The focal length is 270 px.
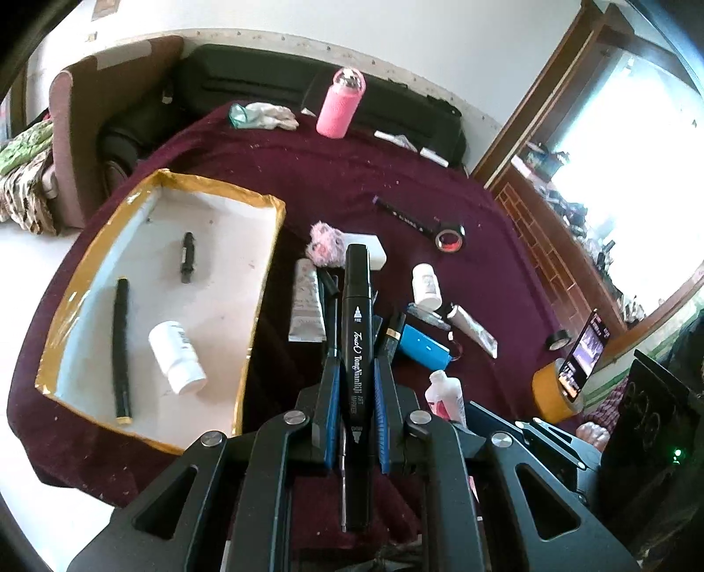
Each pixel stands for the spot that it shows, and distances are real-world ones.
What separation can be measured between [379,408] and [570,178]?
5.398ft

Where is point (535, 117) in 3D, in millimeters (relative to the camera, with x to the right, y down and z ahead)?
(1164, -1154, 1145)

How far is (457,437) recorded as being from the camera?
0.068 m

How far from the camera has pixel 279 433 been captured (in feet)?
0.231

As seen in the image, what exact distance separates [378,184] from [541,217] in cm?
103.2

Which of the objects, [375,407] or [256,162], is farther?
[256,162]

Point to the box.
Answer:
(259, 282)

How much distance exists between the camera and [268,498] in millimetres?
46

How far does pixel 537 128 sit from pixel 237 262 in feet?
5.774

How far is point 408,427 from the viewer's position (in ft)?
0.243

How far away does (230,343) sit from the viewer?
22.8 centimetres

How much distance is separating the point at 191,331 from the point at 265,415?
0.339 ft

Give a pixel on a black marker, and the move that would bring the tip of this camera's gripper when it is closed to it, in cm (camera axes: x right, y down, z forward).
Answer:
(355, 352), offset (0.1, -1.0, -1.3)

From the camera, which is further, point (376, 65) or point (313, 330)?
point (376, 65)

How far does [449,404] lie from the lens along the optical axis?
147 millimetres

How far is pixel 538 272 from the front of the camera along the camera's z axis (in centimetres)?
103.3

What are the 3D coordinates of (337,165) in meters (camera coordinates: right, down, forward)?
(-0.034, -0.271, 0.508)

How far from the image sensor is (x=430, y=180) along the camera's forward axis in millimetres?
640
